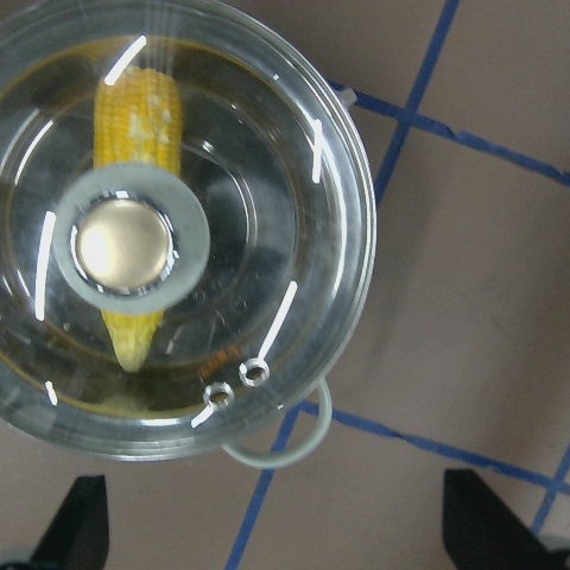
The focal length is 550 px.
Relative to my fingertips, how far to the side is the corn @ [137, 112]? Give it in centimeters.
About 6.4 centimeters left.
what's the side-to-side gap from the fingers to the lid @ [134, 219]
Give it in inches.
2.0 inches left, more or less.
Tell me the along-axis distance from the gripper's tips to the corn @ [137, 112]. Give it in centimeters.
Something like 15.3 centimeters.
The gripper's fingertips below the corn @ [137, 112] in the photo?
Yes.
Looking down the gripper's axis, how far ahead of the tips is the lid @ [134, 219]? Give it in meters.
That'd be 0.065 meters.
